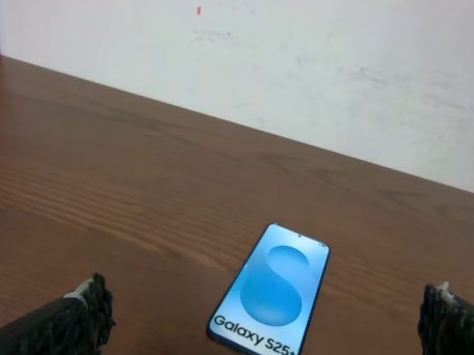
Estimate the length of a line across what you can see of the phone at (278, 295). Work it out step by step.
Actual size ≈ 7.3 cm
Edges: (236, 277), (312, 311)
Size in pixels = sqrt((312 - 236)^2 + (311 - 277)^2) = 83 px
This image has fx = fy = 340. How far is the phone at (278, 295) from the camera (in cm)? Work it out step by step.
Distance = focal length * actual size / size in pixels = 340 * 7.3 / 83 = 29.9 cm
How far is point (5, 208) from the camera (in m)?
0.314
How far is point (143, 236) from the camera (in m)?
0.330
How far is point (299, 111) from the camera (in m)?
0.592
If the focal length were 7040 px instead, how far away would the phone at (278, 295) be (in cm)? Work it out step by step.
Distance = focal length * actual size / size in pixels = 7040 * 7.3 / 83 = 619.2 cm
